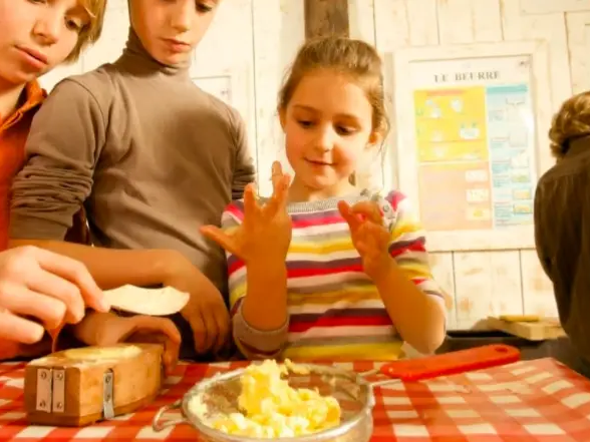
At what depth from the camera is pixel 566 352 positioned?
5.99 ft

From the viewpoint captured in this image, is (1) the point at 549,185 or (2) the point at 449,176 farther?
(2) the point at 449,176

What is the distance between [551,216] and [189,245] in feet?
3.38

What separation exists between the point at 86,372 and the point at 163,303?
0.19 meters

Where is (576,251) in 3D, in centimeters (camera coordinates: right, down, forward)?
(74, 8, 150)

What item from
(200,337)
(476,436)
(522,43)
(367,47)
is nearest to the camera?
(476,436)

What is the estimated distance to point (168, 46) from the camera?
1029 mm

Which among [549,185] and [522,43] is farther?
[522,43]

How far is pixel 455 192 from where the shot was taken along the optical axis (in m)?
2.05

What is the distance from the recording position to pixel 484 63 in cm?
204

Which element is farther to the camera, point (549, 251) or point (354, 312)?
point (549, 251)

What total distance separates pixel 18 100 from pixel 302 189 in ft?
1.81

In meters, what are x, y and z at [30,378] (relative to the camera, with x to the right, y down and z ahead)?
(-0.27, 0.16, 0.57)

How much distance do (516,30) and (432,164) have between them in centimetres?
56

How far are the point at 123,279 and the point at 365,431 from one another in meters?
0.53

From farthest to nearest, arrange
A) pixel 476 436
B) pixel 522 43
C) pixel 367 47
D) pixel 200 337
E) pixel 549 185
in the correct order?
pixel 522 43 → pixel 549 185 → pixel 367 47 → pixel 200 337 → pixel 476 436

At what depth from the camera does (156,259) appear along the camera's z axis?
2.98 feet

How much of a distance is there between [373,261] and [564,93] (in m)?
1.54

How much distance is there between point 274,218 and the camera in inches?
31.6

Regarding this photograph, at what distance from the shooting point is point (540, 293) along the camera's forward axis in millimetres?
2064

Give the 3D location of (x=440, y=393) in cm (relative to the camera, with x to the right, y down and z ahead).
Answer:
(17, 20, 67)

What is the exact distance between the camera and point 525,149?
2.05 meters

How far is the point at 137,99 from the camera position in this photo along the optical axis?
1.02m
